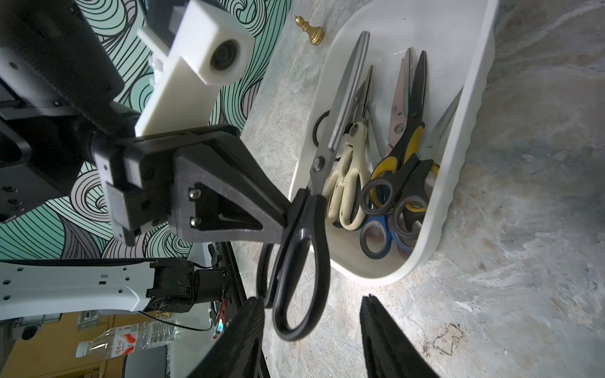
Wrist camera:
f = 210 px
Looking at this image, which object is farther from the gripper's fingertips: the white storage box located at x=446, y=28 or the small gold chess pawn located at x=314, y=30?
The small gold chess pawn

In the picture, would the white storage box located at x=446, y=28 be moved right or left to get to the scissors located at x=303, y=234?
Left

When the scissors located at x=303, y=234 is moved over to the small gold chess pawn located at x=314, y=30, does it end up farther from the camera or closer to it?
Farther

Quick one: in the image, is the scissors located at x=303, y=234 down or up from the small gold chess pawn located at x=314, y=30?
Down

